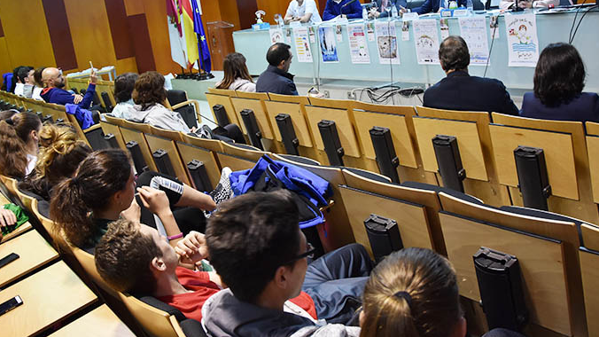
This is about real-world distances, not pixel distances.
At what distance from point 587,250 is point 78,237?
1910 mm

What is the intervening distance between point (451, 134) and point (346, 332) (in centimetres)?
192

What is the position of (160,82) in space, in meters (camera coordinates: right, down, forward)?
(-1.13, -0.71, 4.53)

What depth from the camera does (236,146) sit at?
10.5 ft

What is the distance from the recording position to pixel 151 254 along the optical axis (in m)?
1.83

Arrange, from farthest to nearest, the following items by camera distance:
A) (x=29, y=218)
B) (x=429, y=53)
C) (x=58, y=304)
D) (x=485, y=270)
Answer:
(x=429, y=53) → (x=29, y=218) → (x=58, y=304) → (x=485, y=270)

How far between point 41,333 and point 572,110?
2635mm

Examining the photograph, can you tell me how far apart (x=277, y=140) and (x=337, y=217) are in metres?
2.15

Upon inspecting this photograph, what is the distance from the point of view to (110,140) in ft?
16.2

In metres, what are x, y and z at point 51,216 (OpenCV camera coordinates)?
(-1.05, 0.20, 2.39)

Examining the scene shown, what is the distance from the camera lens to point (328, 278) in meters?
2.14

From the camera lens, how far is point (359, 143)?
3834 mm

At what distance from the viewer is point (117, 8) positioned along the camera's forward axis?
431 inches

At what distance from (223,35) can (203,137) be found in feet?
20.7

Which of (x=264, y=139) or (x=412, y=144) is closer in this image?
(x=412, y=144)

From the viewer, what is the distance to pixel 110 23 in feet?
35.9

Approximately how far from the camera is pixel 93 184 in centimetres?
232

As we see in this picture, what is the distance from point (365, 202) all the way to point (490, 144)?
1.08 m

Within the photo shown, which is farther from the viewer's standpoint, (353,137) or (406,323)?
(353,137)

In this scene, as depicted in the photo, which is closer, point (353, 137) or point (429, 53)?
point (353, 137)

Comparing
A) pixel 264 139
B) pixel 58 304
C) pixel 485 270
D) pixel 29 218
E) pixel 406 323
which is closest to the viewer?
pixel 406 323

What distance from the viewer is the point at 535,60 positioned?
5.13 m

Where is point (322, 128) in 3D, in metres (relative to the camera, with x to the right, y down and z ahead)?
(0.17, -0.28, 3.85)
